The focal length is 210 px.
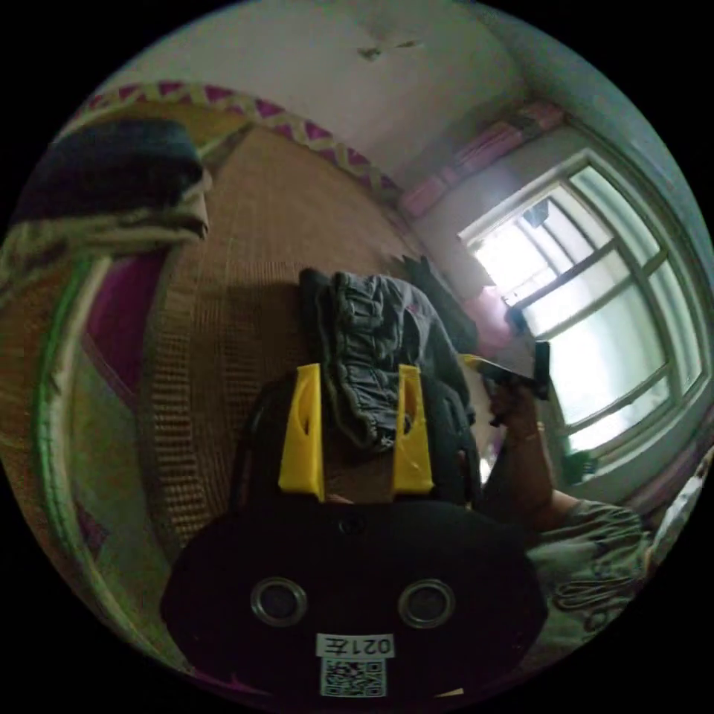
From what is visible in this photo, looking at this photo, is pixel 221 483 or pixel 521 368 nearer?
pixel 221 483

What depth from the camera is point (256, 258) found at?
1.255 ft

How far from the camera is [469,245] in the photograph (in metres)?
1.68

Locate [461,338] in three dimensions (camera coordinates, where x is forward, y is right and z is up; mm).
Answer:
(845, 428, 113)

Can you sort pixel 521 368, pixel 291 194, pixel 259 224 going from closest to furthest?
pixel 259 224
pixel 291 194
pixel 521 368

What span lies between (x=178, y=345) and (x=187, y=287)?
4.19 inches

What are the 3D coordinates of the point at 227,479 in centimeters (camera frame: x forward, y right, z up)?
(20.4, -16.6, -14.1)

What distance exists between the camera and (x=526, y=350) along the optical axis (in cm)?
139.1

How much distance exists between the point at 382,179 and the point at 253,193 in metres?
1.94

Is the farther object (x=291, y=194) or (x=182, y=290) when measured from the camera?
(x=291, y=194)

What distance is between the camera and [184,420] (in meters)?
0.20

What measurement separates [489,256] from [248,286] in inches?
86.20

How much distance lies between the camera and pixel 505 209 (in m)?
1.40

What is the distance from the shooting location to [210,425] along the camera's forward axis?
0.719 ft

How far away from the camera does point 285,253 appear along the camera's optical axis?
45.3cm

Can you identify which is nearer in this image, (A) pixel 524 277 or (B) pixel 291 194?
(B) pixel 291 194

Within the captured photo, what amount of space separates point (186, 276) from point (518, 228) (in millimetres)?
2545

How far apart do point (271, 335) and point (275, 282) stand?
0.13 meters

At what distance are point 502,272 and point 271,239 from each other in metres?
2.08

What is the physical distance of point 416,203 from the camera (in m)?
1.76

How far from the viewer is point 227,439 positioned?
228 millimetres

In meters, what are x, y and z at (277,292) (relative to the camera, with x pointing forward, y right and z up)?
(0.389, -0.170, 0.144)

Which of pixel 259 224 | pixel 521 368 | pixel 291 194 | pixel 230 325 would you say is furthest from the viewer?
pixel 521 368
